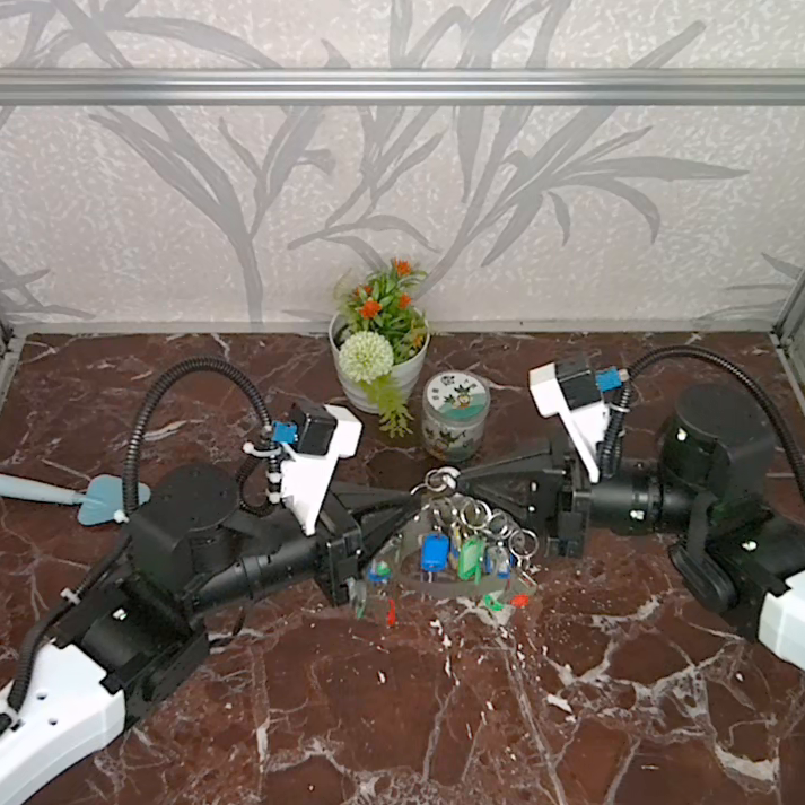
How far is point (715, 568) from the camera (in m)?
0.591
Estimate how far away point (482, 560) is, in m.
0.695
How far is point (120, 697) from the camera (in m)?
0.529
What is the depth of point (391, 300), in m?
1.056
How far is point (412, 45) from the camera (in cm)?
95.8
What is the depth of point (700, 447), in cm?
58.3
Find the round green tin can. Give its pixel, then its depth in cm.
(455, 401), 104.0 cm
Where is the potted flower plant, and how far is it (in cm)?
(378, 332), 102.6 cm
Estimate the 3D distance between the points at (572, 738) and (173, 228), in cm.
81.3
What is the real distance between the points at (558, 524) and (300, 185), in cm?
64.6
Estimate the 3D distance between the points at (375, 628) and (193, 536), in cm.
45.6
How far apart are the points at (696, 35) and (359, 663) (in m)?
0.809
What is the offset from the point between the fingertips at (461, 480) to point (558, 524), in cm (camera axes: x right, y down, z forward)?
6.7, 2.8, -5.5
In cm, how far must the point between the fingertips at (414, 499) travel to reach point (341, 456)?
10.3
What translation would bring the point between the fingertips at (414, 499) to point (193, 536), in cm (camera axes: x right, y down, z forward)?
-15.3, 0.8, -14.1
